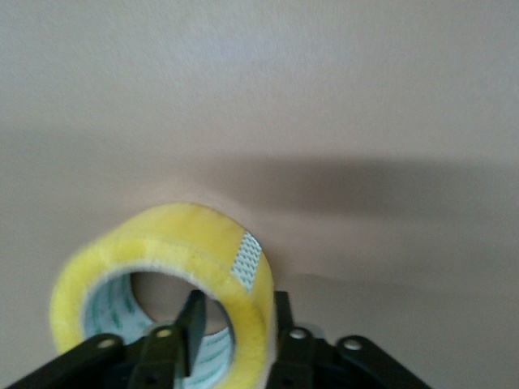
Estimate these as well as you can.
<question>For alignment with the tape at (186,241), what lateral step should the arm take?</question>
<answer>left: 0.9 in</answer>
<question>How far from the camera would you say the tape at (186,241) is?</question>
<answer>about 5.5 in</answer>
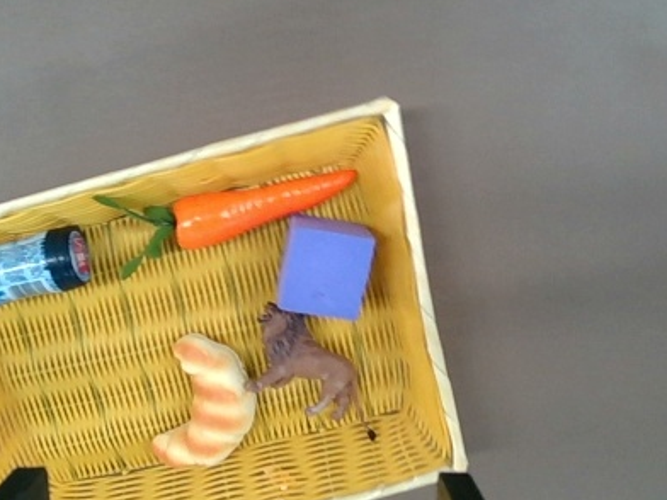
<question>For alignment with the croissant at (223,410), what lateral step should the arm take?</question>
<answer>left: 1.6 in</answer>
<question>How far from the camera would you say the croissant at (223,410) is?</question>
<answer>about 20.5 in</answer>
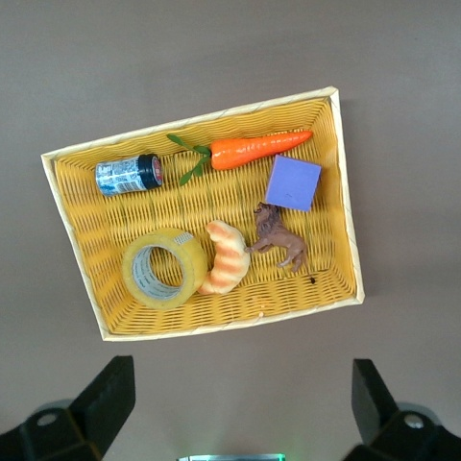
<question>For alignment with the croissant at (231,263), what lateral step should the arm take?</question>
<answer>left: 1.7 in</answer>
<question>How far from the camera would you say the tape at (163,297) is?</question>
<answer>about 21.1 in</answer>
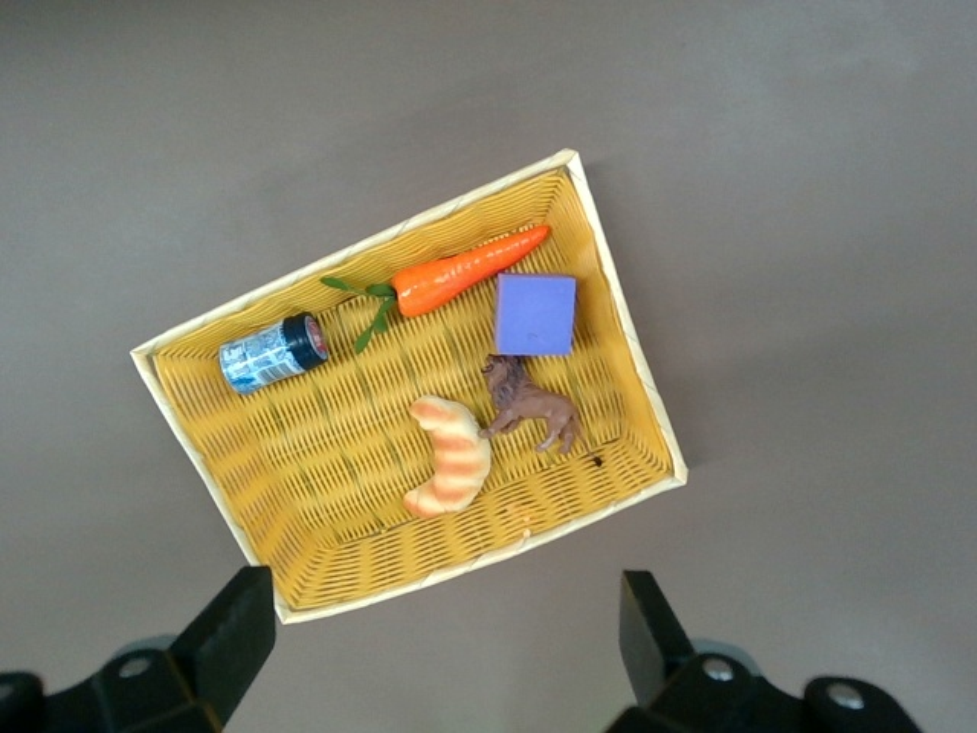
<question>For alignment with the yellow woven tray at (307,461), what lateral step should the arm take?</question>
<answer>left: 6.3 in</answer>
<question>How far from the camera would you say the yellow woven tray at (307,461) is?</question>
<answer>about 22.0 in</answer>
